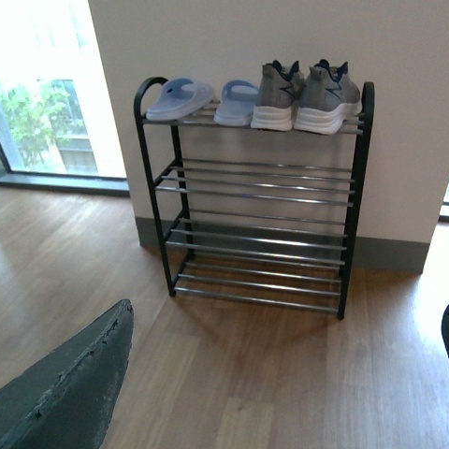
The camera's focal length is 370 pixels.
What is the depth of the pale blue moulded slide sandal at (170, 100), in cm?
85.6
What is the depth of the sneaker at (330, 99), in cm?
73.5
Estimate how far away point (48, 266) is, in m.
1.25
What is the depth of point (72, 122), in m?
1.62
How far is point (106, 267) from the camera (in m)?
1.23
